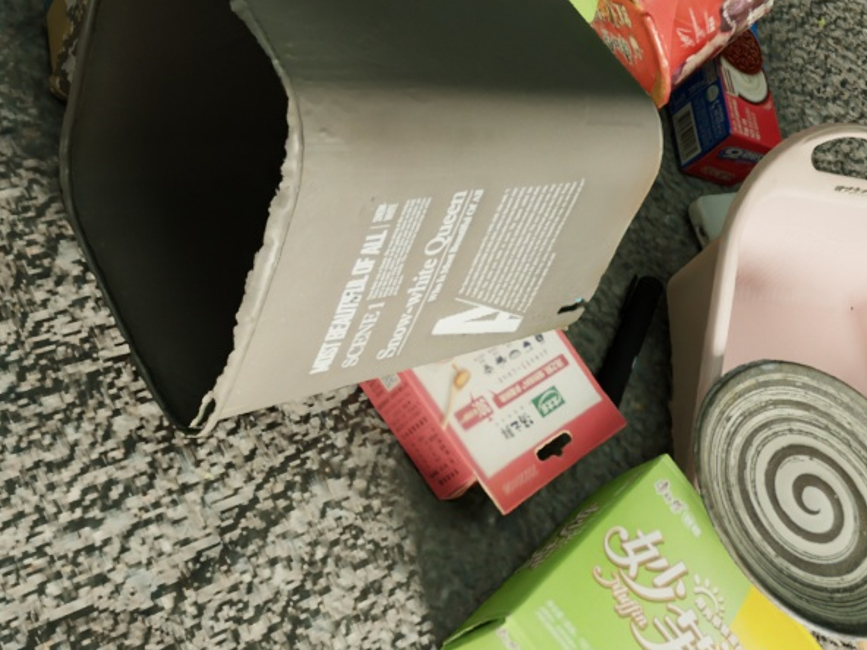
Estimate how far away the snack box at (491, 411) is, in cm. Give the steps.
Opposite edges: (412, 462), (576, 349)
True size ≈ 11.1 cm
Size in the image = √((576 − 412)² + (462 − 349)²) = 199 px
Focal length ≈ 1340 px
Distance from the camera = focal length × true size ÷ size in the image = 1340 × 11.1 ÷ 199 = 74.7 cm
